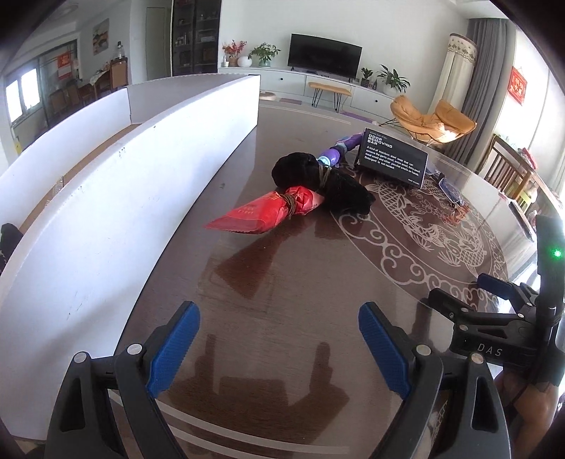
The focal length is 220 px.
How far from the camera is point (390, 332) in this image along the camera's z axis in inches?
3.07

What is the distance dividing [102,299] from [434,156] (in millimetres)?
675

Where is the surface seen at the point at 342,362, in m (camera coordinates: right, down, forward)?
(0.045, 0.081, 0.130)

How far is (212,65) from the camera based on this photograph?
216.0cm

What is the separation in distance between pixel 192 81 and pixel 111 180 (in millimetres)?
329

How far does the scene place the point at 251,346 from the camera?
133mm

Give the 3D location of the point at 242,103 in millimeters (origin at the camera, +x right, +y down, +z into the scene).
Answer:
(-49, -198, 256)

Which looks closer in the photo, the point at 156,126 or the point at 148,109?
the point at 156,126

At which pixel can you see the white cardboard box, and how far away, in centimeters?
(116, 190), 9.7 centimeters

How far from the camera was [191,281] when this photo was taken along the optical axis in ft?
0.518

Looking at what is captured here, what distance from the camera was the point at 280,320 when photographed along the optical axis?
14.7 centimetres

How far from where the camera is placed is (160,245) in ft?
0.535

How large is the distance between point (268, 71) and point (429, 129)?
2.011 meters

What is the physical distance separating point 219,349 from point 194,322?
39 mm

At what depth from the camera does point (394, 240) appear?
0.209 m

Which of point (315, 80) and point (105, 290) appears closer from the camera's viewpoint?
point (105, 290)

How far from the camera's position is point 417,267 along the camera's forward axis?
189 millimetres

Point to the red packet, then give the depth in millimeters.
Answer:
(266, 213), 163 millimeters

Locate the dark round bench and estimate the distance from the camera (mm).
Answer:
[290, 268], 175 mm

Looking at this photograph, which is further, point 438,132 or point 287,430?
point 438,132
